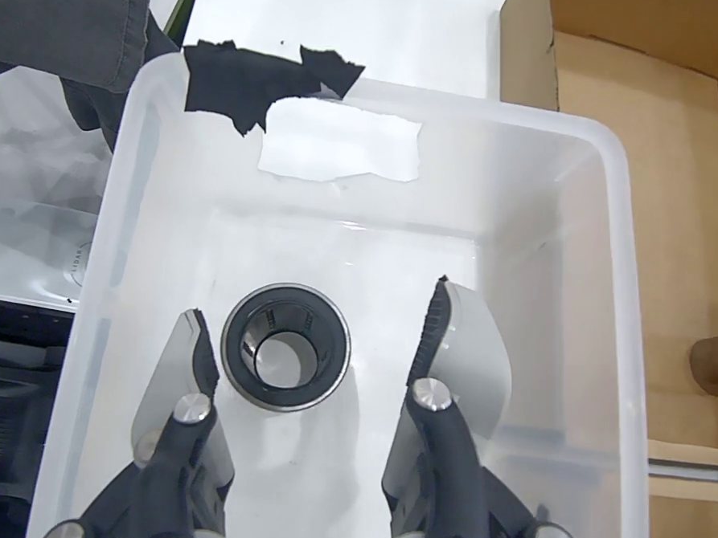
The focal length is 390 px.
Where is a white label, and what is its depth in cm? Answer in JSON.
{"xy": [340, 148], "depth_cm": 18.0}
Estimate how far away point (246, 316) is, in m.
0.154
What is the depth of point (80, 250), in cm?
43.8
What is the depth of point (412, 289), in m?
0.236
